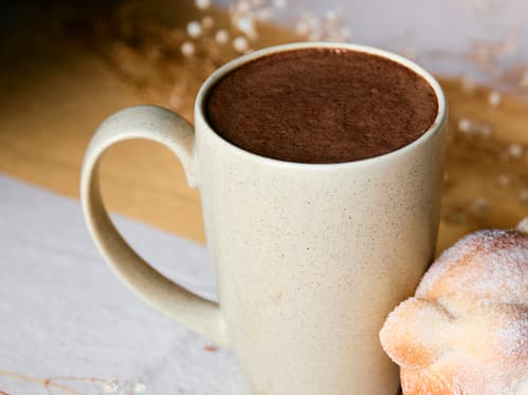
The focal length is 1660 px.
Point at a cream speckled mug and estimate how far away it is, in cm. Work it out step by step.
Pixel: (292, 252)
Edges: (143, 107), (396, 392)
Apparent size = √((396 − 143)² + (392 − 107)²) = 381 px
Physical size ≈ 12.9 cm
Distance from the camera = focal length × physical size ÷ apparent size = 1660 × 12.9 ÷ 381 = 56.2 cm
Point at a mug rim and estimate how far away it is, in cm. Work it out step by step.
Pixel: (339, 45)
Edges: (196, 97), (444, 104)
Apparent size = √((444 − 196)² + (104 − 97)²) = 248 px
Physical size ≈ 8.6 cm
Distance from the camera = focal length × physical size ÷ apparent size = 1660 × 8.6 ÷ 248 = 57.6 cm
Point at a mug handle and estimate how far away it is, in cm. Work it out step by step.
Pixel: (114, 241)
Edges: (119, 111), (176, 321)
Apparent size = √((176 − 119)² + (321 − 111)²) = 218 px
Physical size ≈ 7.7 cm
Distance from the camera = focal length × physical size ÷ apparent size = 1660 × 7.7 ÷ 218 = 58.6 cm
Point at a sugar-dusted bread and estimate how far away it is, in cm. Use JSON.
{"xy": [516, 357], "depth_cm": 53.9}
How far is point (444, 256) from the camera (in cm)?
57.0
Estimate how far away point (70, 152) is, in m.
0.740
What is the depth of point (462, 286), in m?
0.556
